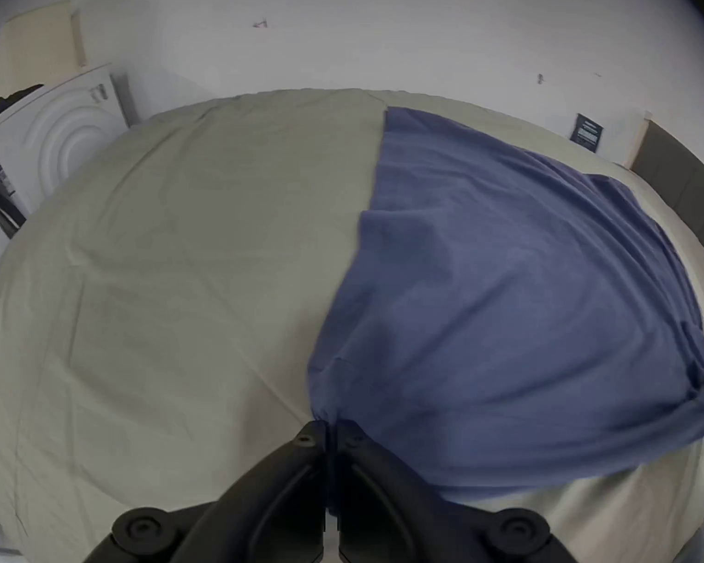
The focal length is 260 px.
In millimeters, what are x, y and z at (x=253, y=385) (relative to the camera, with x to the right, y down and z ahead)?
(-51, 54, 123)

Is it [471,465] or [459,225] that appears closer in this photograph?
[471,465]

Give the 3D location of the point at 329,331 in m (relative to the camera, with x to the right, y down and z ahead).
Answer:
(-0.013, 0.029, 0.151)

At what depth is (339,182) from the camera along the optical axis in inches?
9.70

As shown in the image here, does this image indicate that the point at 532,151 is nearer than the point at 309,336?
No

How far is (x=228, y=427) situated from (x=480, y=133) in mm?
509

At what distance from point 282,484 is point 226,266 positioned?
15.1cm

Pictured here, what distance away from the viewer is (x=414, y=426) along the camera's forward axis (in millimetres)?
134

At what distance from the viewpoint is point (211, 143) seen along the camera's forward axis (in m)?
0.34

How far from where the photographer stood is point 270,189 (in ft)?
0.78

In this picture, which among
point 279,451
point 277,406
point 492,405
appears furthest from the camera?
point 492,405

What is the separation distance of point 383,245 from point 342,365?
0.11 m

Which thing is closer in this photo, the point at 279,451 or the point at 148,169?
the point at 279,451

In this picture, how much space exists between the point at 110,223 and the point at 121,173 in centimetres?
18.5

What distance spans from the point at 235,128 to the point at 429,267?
0.42 meters

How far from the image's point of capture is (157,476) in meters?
0.08

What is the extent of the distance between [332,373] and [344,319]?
0.127 feet

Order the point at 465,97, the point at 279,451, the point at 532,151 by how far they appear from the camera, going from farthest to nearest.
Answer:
the point at 465,97, the point at 532,151, the point at 279,451

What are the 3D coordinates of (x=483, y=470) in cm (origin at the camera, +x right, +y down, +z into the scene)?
(8.2, 10.9, 11.7)

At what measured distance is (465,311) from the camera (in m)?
0.18

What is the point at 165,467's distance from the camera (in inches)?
3.48

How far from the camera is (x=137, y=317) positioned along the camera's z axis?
5.64 inches

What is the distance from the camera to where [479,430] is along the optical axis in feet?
0.43
